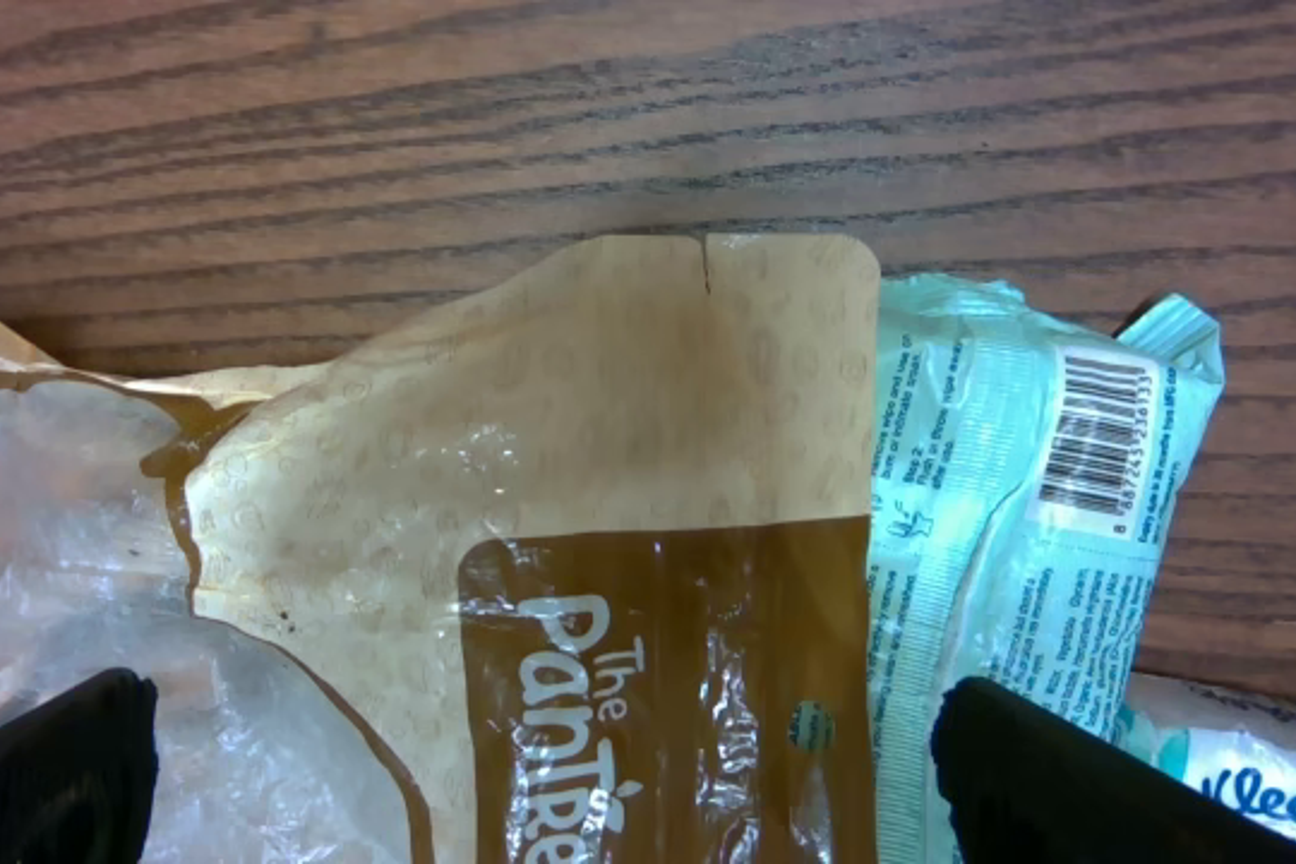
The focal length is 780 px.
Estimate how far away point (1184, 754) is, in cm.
12.5
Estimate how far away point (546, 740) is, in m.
0.117
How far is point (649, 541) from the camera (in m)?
0.114
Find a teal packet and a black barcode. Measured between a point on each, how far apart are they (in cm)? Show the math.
Teal packet: pixel (1040, 421), depth ≈ 12.1 cm
Black barcode: pixel (1098, 433), depth ≈ 12.0 cm
Difference in the image plane ≈ 0.9 cm
Depth difference = 12.1 − 12.0 = 0.1 cm
Distance = √(difference in the image plane² + depth difference²) = √(0.9² + 0.1²) = 0.9 cm
